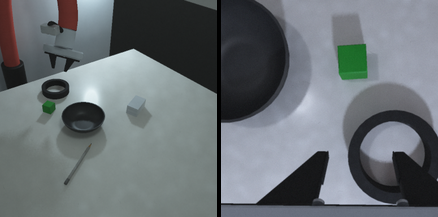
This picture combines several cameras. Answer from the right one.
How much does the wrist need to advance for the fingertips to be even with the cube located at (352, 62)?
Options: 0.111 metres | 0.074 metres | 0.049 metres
0.111 metres
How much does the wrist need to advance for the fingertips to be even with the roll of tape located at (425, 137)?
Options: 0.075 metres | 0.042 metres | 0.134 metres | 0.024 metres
0.075 metres
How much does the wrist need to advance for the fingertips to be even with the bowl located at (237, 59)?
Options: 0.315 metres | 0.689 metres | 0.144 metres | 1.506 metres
0.144 metres
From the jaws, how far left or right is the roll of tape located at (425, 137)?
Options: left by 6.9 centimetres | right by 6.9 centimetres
right by 6.9 centimetres
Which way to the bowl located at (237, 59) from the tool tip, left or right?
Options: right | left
left
